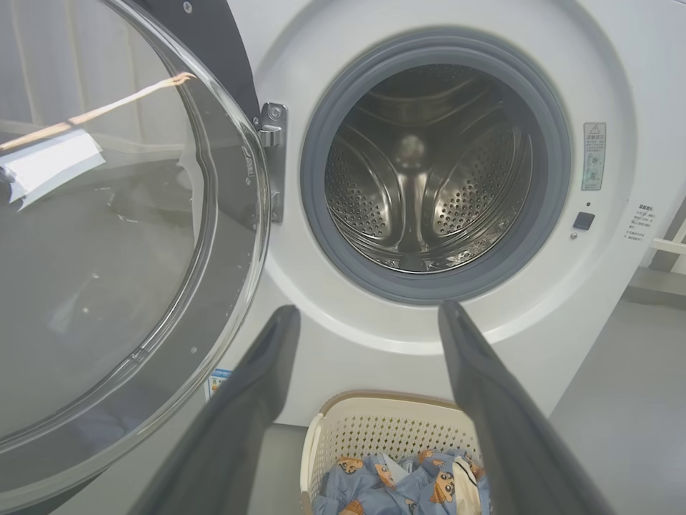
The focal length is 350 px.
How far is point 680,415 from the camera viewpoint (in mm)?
739

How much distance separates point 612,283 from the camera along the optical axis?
43.4cm

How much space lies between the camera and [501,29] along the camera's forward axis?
333mm

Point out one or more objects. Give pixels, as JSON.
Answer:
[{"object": "washing machine door", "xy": [65, 251]}]

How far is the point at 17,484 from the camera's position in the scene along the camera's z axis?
0.806 feet

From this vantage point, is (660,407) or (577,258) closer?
(577,258)

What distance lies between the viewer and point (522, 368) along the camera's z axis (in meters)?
0.508

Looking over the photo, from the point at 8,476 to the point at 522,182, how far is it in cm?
54.1

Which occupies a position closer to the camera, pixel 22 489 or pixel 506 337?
pixel 22 489

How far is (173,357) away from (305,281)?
7.41 inches

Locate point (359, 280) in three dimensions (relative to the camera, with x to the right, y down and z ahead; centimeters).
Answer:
(2.2, 3.0, 47.2)

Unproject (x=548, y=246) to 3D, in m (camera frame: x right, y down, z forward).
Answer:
(0.266, -0.014, 0.438)

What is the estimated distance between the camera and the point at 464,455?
19.99 inches

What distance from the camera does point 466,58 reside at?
351 millimetres

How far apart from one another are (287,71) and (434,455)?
0.548 meters

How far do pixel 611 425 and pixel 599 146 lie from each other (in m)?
0.645

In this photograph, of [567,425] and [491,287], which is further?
[567,425]

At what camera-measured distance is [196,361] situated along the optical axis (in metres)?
0.338
